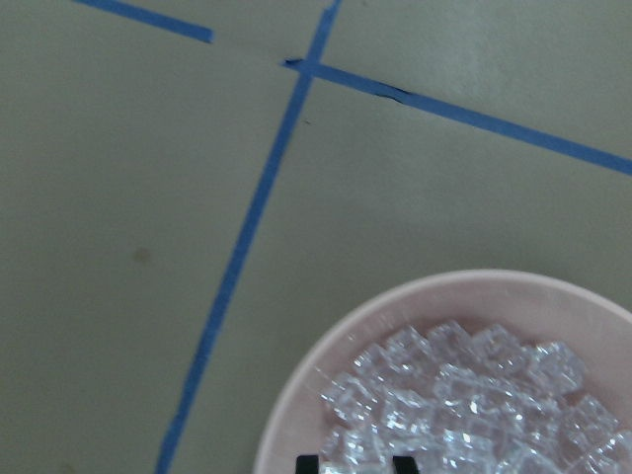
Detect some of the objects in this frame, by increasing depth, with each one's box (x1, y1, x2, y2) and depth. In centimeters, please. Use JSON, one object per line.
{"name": "pink bowl", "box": [254, 271, 632, 474], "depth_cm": 21.8}
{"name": "blue tape", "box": [155, 0, 341, 474], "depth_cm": 29.1}
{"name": "blue tape", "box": [283, 59, 632, 175], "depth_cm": 30.7}

